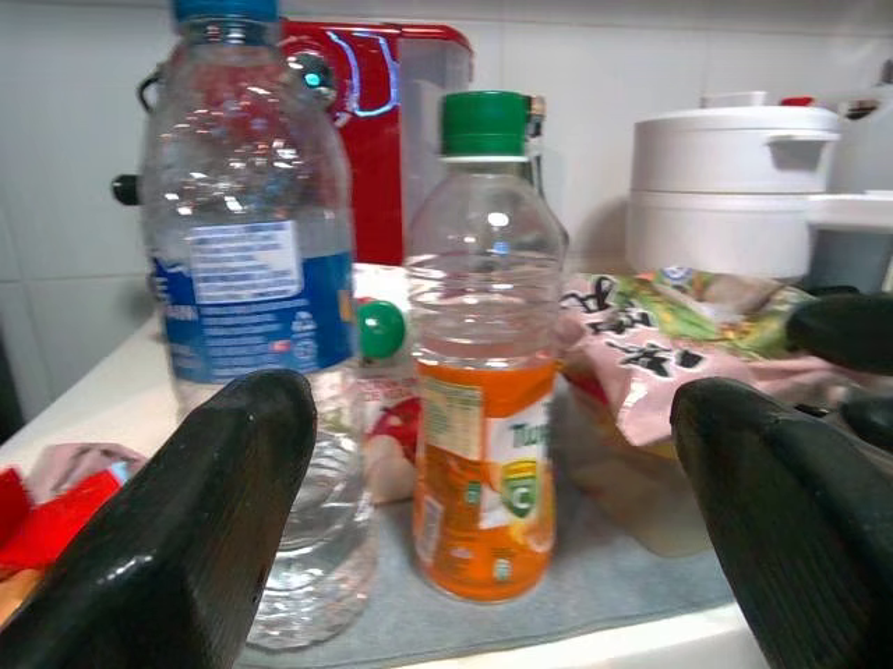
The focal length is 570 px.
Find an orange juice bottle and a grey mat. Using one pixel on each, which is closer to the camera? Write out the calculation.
Orange juice bottle: pixel (484, 361), depth ≈ 18.9 cm
Grey mat: pixel (558, 593), depth ≈ 22.3 cm
Depths: 18.9 < 22.3
Closer: orange juice bottle
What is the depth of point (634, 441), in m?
0.18
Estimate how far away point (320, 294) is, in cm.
16.6
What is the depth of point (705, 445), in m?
0.09
